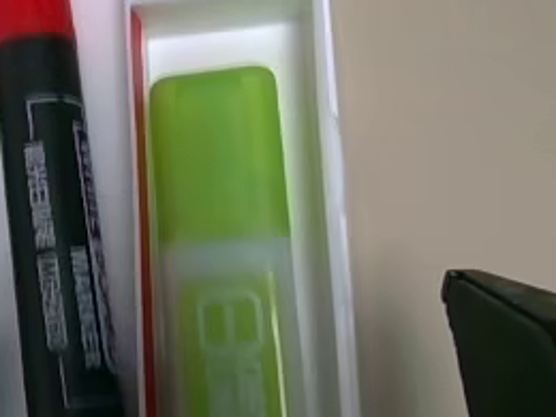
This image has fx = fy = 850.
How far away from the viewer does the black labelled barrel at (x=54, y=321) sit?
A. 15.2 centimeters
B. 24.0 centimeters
A
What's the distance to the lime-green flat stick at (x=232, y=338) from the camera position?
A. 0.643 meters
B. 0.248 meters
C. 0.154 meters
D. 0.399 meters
C
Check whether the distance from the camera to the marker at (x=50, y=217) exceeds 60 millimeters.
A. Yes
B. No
A
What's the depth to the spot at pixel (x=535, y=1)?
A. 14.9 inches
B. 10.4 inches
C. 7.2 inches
C
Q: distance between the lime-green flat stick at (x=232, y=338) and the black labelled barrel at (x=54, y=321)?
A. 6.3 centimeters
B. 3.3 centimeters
B
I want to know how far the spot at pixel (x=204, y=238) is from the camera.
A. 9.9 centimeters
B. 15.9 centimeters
B
